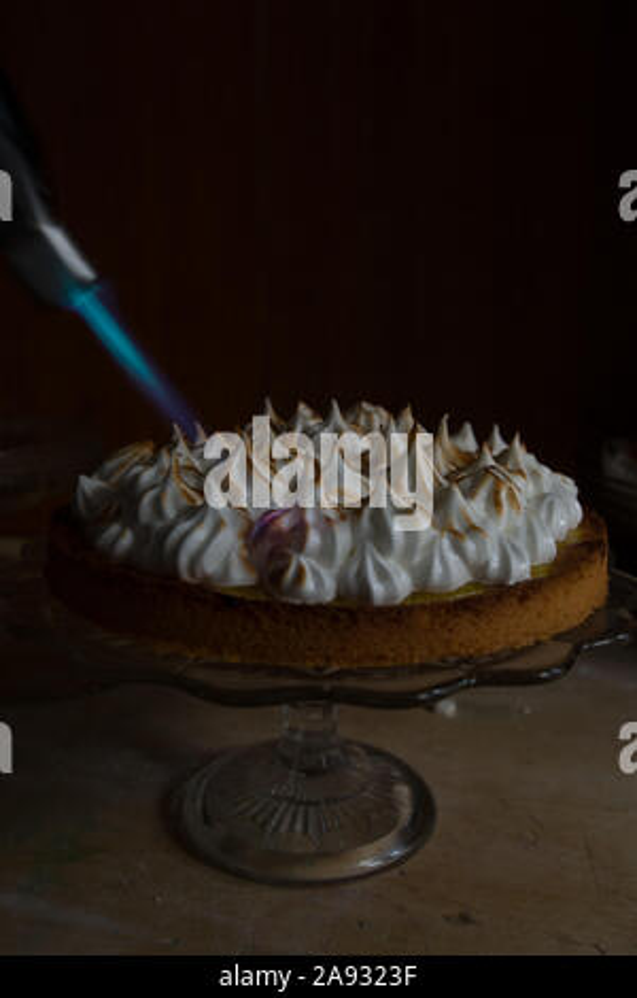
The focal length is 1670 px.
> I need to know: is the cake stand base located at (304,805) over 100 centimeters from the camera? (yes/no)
no
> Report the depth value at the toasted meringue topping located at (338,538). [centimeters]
about 71.8 centimeters
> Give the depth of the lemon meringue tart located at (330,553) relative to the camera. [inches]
about 28.2 inches
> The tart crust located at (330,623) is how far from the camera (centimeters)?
about 70.2 centimeters
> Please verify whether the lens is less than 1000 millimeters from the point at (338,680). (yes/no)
yes
